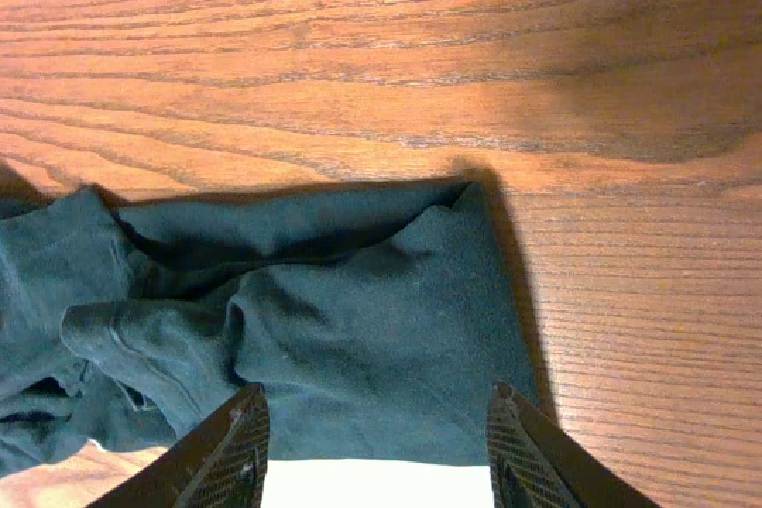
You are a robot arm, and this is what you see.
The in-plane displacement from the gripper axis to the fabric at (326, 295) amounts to 22 millimeters to the left and 28 millimeters down.
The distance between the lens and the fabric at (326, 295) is 199 millimeters.
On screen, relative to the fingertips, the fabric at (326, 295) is higher.
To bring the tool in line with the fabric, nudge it left.
